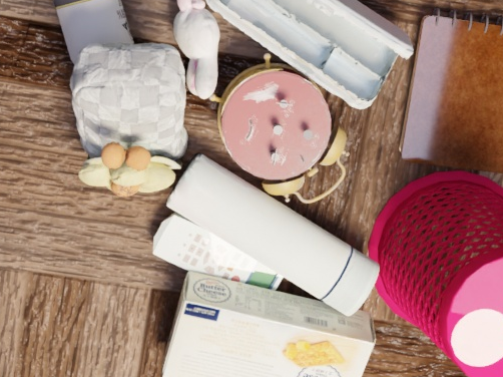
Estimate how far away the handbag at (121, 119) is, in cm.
88.7
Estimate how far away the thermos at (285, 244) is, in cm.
96.4
